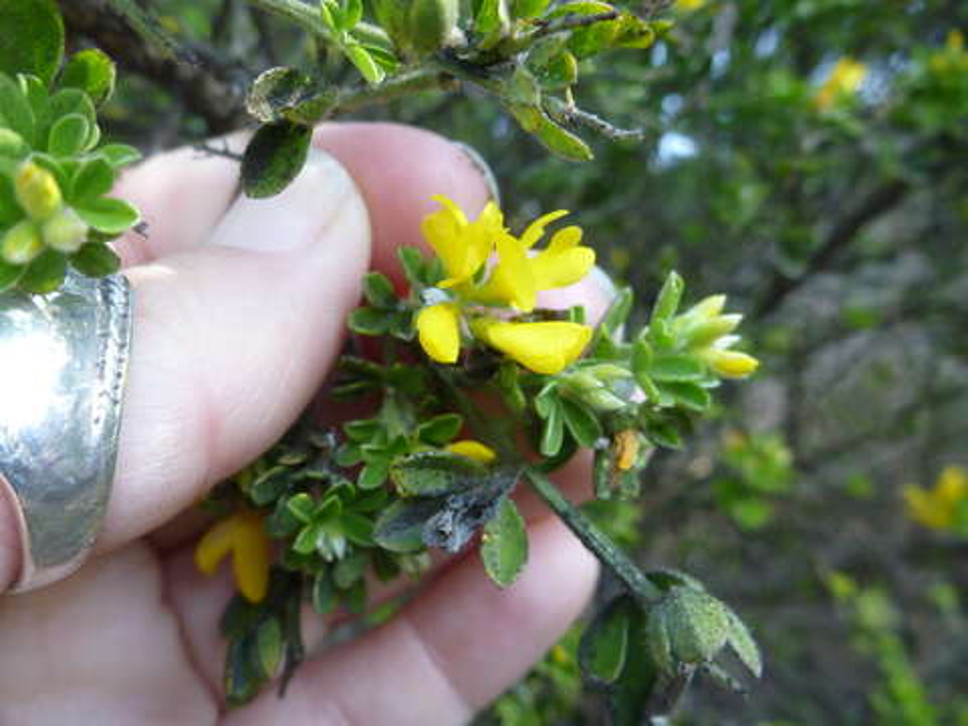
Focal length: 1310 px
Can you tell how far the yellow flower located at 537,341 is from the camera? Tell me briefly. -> 5.2 inches or so.
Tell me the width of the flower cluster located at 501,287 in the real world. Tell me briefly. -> About 0.8 inches.
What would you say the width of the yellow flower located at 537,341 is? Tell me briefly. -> About 0.2 inches across.
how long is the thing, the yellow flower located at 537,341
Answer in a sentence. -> My estimate is 0.4 inches.
